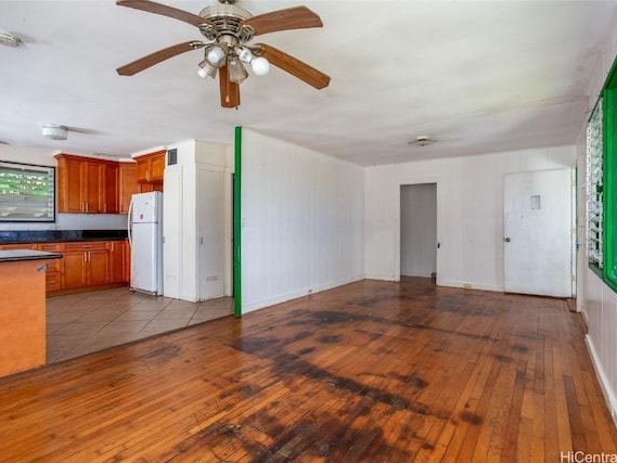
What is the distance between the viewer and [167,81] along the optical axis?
9.56 ft

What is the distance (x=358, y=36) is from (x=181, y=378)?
2801 mm

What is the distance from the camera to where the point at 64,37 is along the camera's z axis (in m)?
2.20

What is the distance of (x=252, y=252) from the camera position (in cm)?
466

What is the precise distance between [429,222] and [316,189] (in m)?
3.32

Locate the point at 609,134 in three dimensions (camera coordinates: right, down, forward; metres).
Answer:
(1.91, -0.61, 2.17)

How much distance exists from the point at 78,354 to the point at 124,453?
5.75 ft

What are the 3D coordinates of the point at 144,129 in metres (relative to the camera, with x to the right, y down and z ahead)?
(-2.18, -1.36, 4.43)

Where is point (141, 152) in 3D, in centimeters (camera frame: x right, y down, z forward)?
(-296, -140, 588)

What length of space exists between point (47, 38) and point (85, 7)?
565 mm

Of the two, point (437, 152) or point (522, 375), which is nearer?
point (522, 375)

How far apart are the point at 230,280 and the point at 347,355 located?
3.01 m

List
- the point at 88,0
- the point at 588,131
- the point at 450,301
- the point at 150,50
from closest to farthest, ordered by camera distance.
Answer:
1. the point at 88,0
2. the point at 150,50
3. the point at 588,131
4. the point at 450,301

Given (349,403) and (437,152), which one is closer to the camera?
(349,403)

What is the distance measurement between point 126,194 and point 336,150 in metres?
4.18

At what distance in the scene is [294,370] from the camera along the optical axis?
2776mm

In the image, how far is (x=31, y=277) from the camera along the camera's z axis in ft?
8.96

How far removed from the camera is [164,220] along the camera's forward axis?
18.0 ft

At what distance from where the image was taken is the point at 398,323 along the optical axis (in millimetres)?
4036

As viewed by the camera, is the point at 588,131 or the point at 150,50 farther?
the point at 588,131

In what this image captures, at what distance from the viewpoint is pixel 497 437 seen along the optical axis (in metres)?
1.91

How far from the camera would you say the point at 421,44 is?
2355 millimetres

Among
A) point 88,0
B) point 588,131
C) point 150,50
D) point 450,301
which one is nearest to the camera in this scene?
point 88,0
